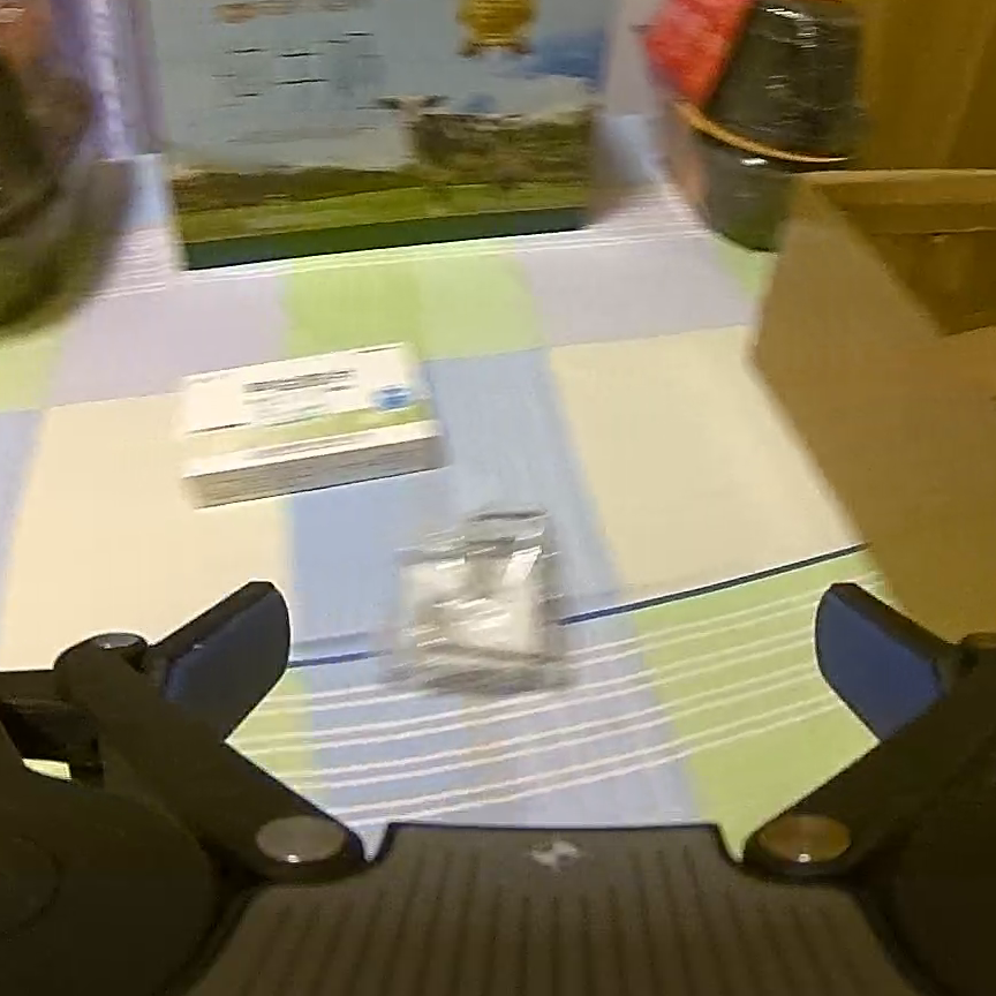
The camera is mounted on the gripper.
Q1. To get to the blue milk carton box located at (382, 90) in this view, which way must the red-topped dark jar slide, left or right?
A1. Left.

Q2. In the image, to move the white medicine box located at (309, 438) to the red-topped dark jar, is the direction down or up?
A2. Up.

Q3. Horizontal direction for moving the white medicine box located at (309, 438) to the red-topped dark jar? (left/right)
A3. Right.

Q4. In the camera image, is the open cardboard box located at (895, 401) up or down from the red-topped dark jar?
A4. Down.

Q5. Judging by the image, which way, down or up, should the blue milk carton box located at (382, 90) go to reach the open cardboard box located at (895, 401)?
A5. Down.

